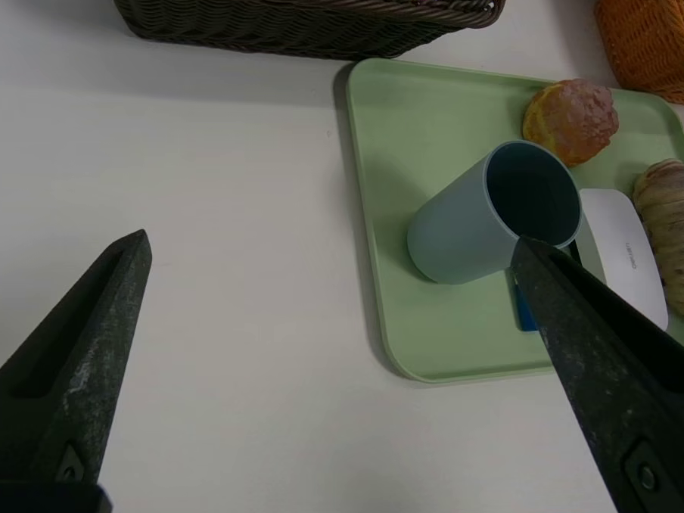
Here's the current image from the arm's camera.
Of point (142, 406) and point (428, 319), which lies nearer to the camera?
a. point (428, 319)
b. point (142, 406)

b.

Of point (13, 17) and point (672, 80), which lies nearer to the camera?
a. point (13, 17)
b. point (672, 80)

a.

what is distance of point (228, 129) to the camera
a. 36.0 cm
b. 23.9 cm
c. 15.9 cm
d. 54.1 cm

a.

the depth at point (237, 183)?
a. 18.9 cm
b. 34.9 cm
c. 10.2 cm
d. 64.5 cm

b.

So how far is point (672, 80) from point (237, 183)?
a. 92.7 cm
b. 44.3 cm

b.

